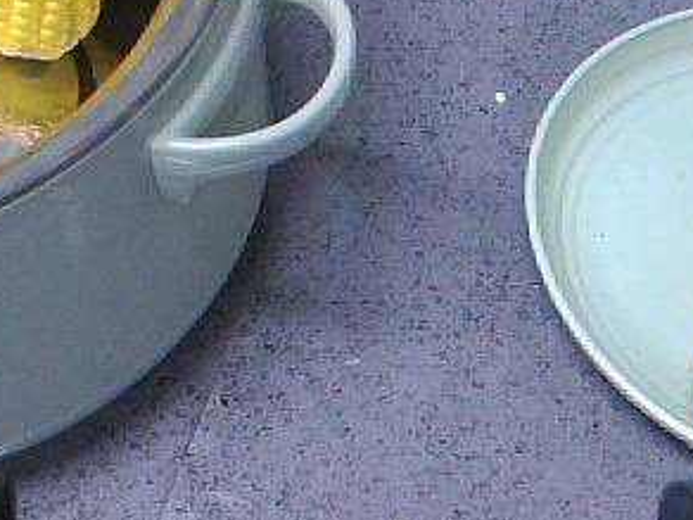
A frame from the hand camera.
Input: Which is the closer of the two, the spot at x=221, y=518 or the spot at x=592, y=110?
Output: The spot at x=221, y=518.
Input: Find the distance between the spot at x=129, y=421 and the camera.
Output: 380 mm.
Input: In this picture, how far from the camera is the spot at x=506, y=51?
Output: 471 mm.
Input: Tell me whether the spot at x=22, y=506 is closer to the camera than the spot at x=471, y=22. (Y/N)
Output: Y.
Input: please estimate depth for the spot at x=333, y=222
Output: 424 mm.
